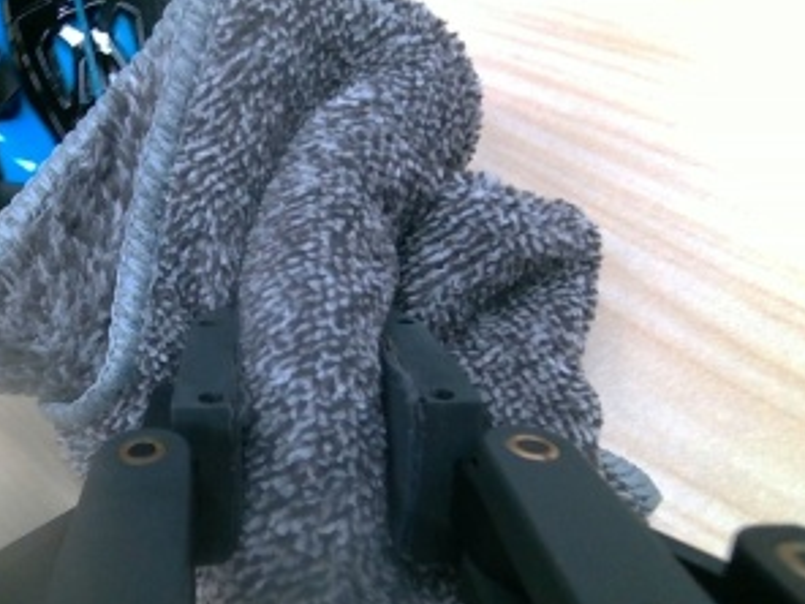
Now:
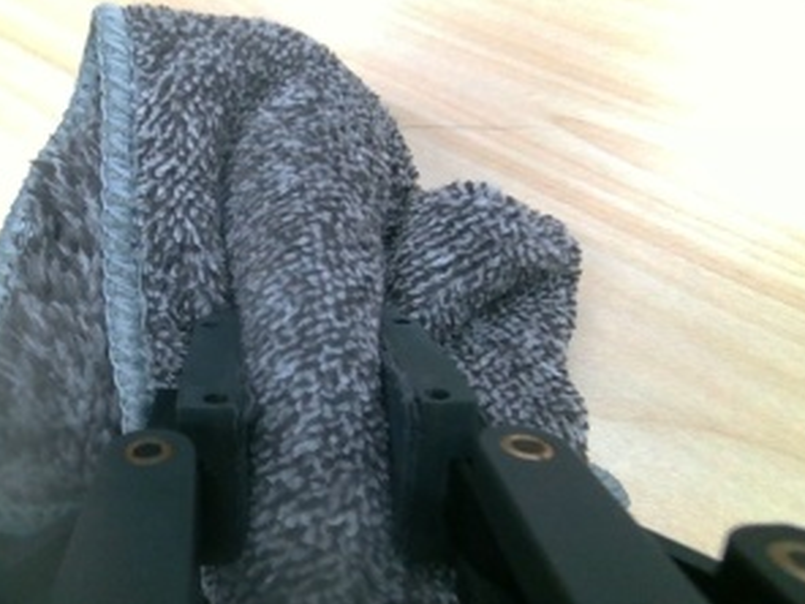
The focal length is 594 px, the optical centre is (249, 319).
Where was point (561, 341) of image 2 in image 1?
moved
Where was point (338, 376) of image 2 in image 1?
moved
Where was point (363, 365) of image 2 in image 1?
moved
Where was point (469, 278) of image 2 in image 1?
moved
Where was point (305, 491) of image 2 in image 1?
moved
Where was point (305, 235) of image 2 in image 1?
moved
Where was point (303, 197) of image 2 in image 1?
moved
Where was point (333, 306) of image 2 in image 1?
moved
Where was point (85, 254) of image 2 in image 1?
moved
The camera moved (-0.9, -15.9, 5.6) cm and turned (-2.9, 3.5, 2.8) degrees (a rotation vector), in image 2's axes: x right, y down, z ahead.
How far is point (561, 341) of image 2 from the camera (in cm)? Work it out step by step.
Match in image 1: it moved, so can't triangulate
Estimated depth ≈ 9.9 cm
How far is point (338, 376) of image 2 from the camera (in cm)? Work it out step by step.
Match in image 1: it moved, so can't triangulate
Estimated depth ≈ 7.7 cm
